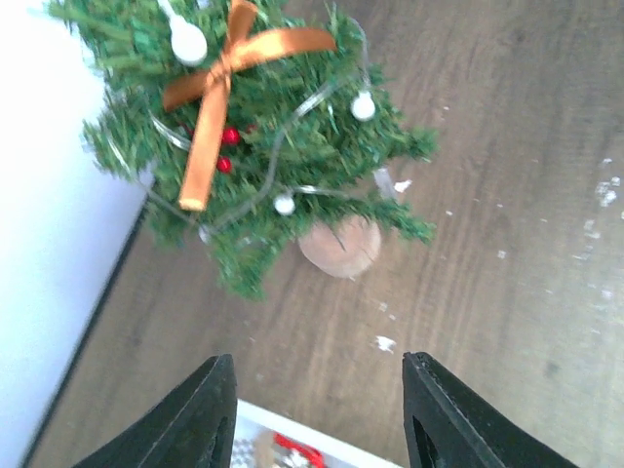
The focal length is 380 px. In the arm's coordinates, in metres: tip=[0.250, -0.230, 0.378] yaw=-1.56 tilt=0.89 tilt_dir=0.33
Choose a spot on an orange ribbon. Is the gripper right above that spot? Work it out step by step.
Orange ribbon: at (274, 44)
Going straight down, the gripper lands at: (439, 390)
Gap right in the picture ≈ -0.035 m
Gap up in the picture ≈ 0.164 m
Picture right, in the arm's axes = (cos(yaw), sin(yaw)) = (cos(-1.56), sin(-1.56)) = (0.011, -1.000)
Picture up, in the arm's axes = (-sin(yaw), cos(yaw)) = (1.000, 0.011)
Move = gap right · picture right + gap up · picture up = -0.035 · (0.011, -1.000) + 0.164 · (1.000, 0.011) = (0.164, 0.037) m
New position = tip + move = (0.250, -0.230) + (0.164, 0.037) = (0.414, -0.193) m
Length of the move = √(0.164² + 0.037²) = 0.168 m
Lined up (within 0.02 m)? 0.168 ≥ 0.02, so no
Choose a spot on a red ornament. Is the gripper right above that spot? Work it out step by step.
Red ornament: at (230, 136)
Going straight down, the gripper lands at: (439, 390)
Gap right in the picture ≈ -0.075 m
Gap up in the picture ≈ 0.135 m
Picture right, in the arm's axes = (cos(yaw), sin(yaw)) = (cos(-1.56), sin(-1.56)) = (0.011, -1.000)
Picture up, in the arm's axes = (-sin(yaw), cos(yaw)) = (1.000, 0.011)
Move = gap right · picture right + gap up · picture up = -0.075 · (0.011, -1.000) + 0.135 · (1.000, 0.011) = (0.134, 0.076) m
New position = tip + move = (0.250, -0.230) + (0.134, 0.076) = (0.384, -0.154) m
Length of the move = √(0.134² + 0.076²) = 0.154 m
Lined up (within 0.02 m)? 0.154 ≥ 0.02, so no
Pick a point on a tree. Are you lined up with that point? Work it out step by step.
Tree: at (330, 151)
Going straight down, the gripper lands at: (439, 390)
Gap right in the picture ≈ -0.027 m
Gap up in the picture ≈ 0.134 m
Picture right, in the arm's axes = (cos(yaw), sin(yaw)) = (cos(-1.56), sin(-1.56)) = (0.011, -1.000)
Picture up, in the arm's axes = (-sin(yaw), cos(yaw)) = (1.000, 0.011)
Move = gap right · picture right + gap up · picture up = -0.027 · (0.011, -1.000) + 0.134 · (1.000, 0.011) = (0.134, 0.028) m
New position = tip + move = (0.250, -0.230) + (0.134, 0.028) = (0.384, -0.202) m
Length of the move = √(0.134² + 0.028²) = 0.137 m
Lined up (within 0.02 m)? 0.137 ≥ 0.02, so no
